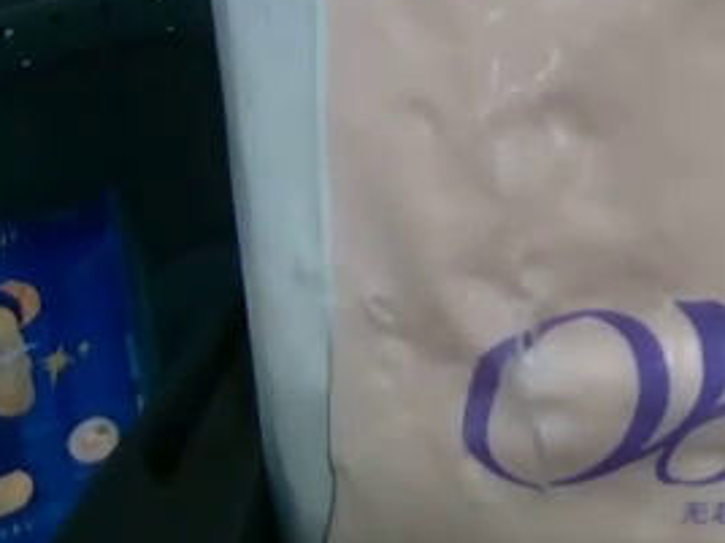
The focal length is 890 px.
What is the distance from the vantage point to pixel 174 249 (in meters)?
0.437

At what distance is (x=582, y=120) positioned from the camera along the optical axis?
0.218 feet

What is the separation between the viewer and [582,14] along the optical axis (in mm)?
63

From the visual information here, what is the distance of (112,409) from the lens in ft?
1.063

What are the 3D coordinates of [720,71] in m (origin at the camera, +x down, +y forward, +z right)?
(-0.015, 0.064, 0.027)

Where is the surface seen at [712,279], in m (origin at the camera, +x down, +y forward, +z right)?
(0.001, 0.069, 0.029)

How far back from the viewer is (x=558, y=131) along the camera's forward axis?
6.7cm

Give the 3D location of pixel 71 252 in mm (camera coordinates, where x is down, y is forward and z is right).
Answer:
(-8, 371, -110)

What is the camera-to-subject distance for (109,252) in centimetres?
37.0

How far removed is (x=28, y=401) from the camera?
1.084 feet

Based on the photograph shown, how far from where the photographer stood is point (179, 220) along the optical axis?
17.52 inches

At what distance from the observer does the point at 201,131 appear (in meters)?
0.472
